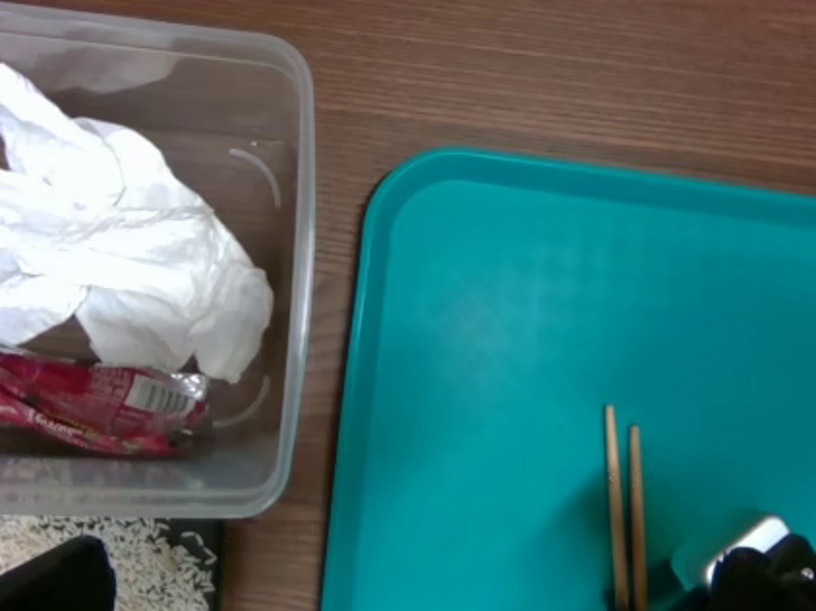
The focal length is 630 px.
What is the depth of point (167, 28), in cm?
22.9
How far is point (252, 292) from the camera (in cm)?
31.6
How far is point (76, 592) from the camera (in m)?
0.086
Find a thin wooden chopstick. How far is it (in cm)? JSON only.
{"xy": [613, 437], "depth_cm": 35.2}
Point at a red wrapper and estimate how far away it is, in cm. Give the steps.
Position in the image: (111, 408)
Opposite edges: (57, 438), (70, 362)
Apparent size = sqrt((70 - 57)^2 + (438 - 362)^2) = 77 px
True size ≈ 3.9 cm
Distance = focal length * true size / apparent size = 630 * 3.9 / 77 = 31.9 cm
